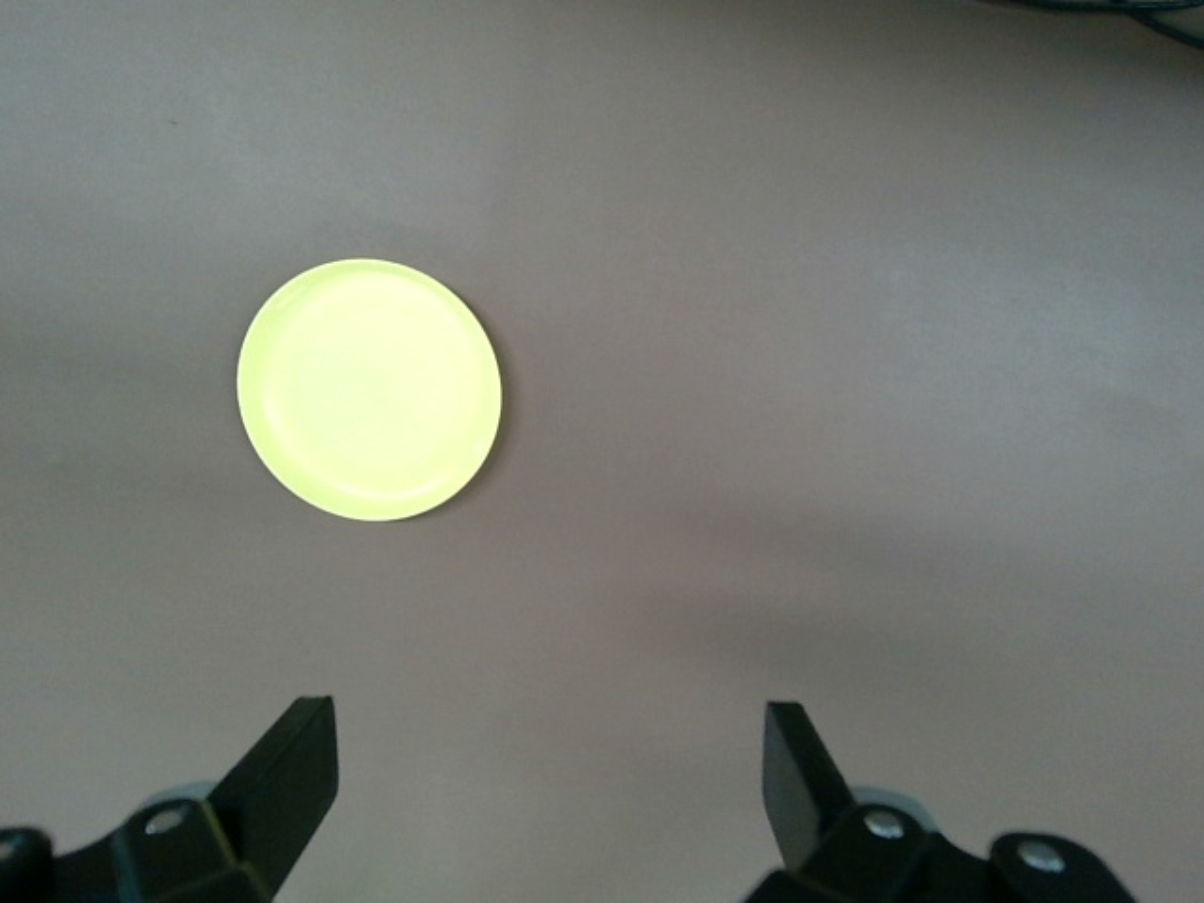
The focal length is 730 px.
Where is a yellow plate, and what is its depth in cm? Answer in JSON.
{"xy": [369, 380], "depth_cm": 51.8}
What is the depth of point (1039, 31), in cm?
48.9
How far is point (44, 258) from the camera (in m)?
0.501
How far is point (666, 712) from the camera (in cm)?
56.5
